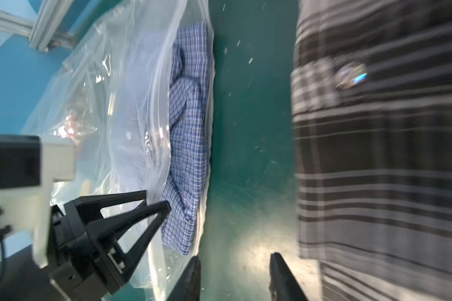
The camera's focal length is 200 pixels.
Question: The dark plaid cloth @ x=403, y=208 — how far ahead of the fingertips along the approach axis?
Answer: Close to 23 millimetres.

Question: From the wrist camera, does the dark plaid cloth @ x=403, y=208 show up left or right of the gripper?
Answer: Hmm, right.

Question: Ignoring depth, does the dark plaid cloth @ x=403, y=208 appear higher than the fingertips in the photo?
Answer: Yes.

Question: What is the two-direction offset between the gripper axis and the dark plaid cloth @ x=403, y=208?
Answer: It's 91 millimetres right and 20 millimetres up in the gripper's frame.

